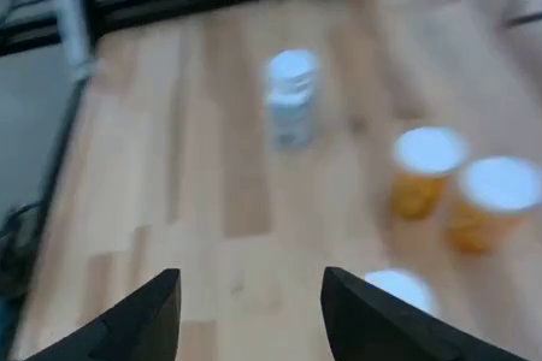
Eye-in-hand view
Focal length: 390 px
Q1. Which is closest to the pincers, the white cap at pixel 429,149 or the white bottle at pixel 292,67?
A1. white cap

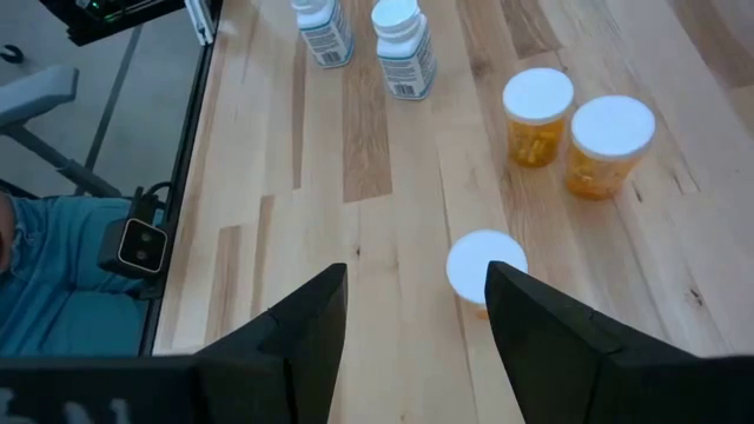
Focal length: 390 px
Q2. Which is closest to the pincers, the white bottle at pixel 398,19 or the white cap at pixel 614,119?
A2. white cap

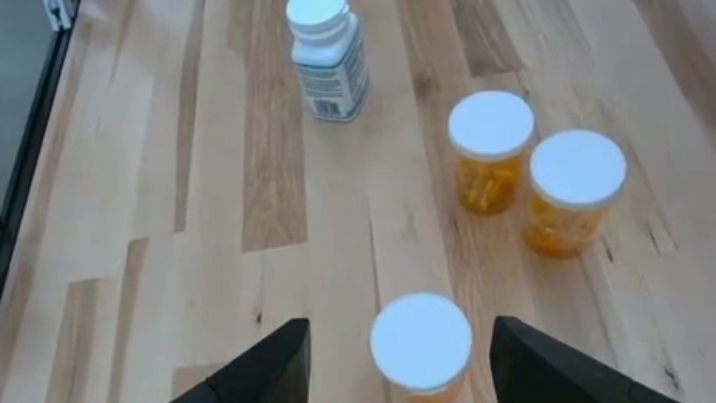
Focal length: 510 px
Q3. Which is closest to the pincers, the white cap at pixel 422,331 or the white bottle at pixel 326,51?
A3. white cap

